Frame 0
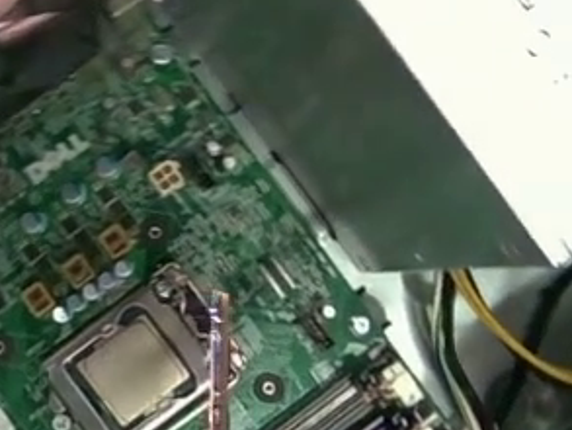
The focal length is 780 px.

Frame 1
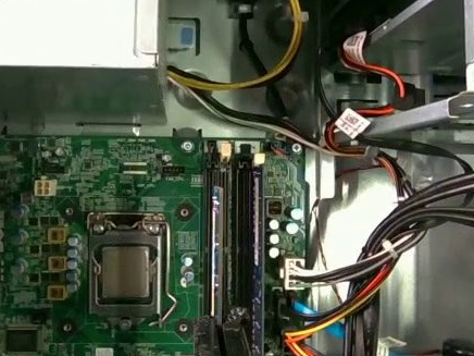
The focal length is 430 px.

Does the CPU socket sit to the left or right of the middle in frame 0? left
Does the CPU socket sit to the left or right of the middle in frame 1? left
